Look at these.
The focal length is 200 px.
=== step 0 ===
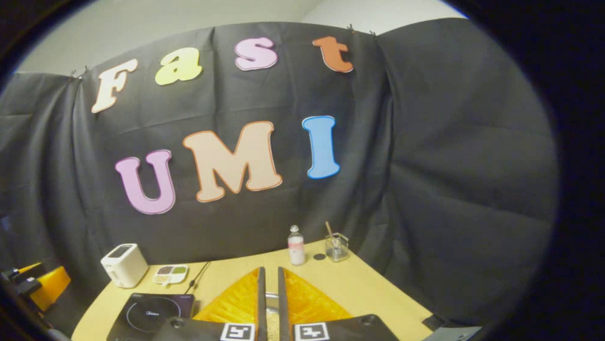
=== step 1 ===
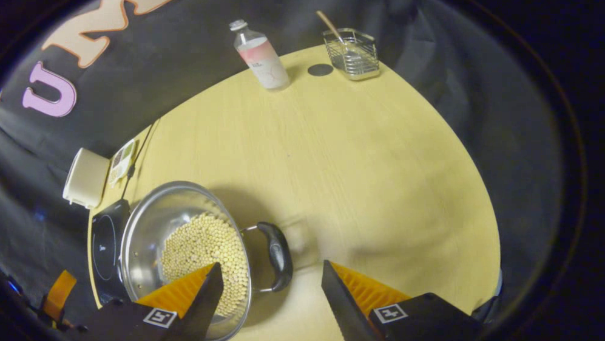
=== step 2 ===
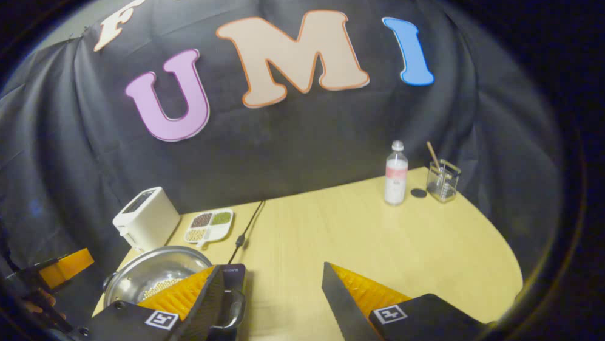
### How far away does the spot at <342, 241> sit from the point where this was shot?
42.3 centimetres

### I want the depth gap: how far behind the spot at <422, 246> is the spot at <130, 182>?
19.3 centimetres

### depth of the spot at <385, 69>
47.2 centimetres

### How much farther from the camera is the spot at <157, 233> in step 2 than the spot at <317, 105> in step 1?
13.6 centimetres

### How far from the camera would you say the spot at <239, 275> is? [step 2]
31.0 centimetres

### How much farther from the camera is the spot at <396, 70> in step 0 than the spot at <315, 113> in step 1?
54.9 centimetres

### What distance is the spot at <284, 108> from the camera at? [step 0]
78.8 centimetres

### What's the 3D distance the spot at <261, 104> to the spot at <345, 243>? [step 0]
72.9 centimetres

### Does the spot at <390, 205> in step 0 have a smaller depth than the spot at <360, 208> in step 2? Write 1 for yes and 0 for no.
0

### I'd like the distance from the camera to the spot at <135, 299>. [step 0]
32.1 centimetres

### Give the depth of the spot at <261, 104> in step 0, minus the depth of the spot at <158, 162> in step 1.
37.1 centimetres

